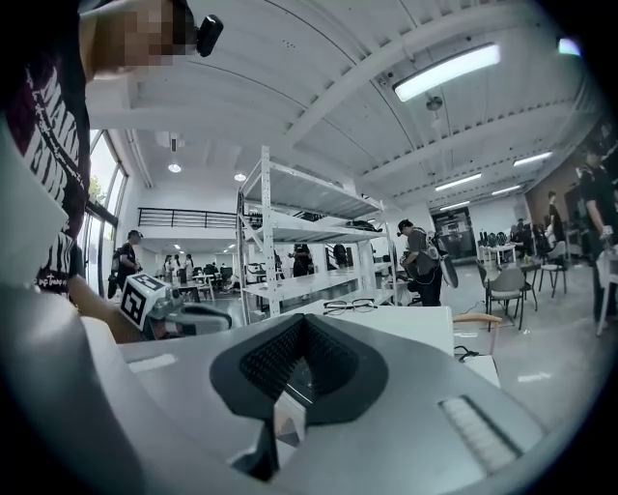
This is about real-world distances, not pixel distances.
The distance from the point at (341, 131) to the point at (197, 188) is 21.0 feet.
Measured from the camera, the point at (341, 131) is 5.9 feet away.
In this image, the depth of the point at (197, 188) is roughly 17.2 feet.
Depth-wise, of the point at (237, 314) and the point at (223, 200), the nearer is the point at (237, 314).
From where the picture was taken, the point at (252, 262) is about 23.3 feet away.
